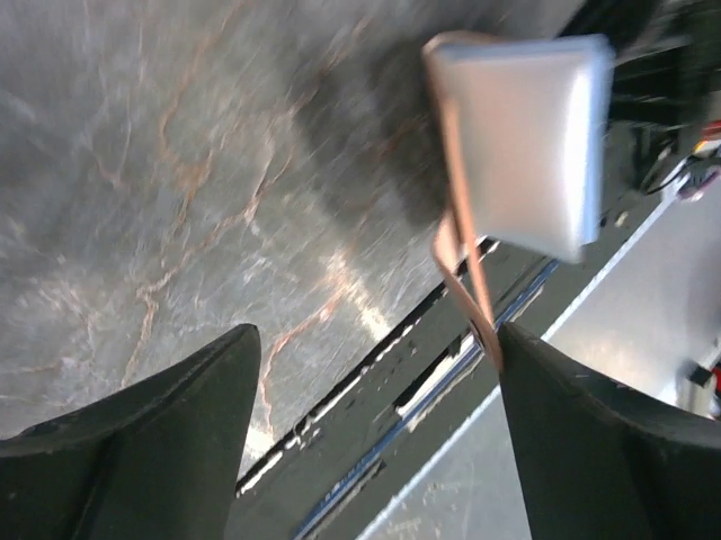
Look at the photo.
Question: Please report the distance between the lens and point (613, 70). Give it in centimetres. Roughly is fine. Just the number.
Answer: 19

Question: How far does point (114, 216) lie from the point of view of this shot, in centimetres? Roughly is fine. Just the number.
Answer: 17

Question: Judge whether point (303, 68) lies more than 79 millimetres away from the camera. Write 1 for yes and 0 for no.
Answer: 1

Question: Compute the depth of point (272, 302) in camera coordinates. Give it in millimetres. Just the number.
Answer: 216

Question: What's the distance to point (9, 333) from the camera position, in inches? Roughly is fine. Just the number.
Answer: 6

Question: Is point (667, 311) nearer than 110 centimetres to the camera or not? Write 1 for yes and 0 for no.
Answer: 1

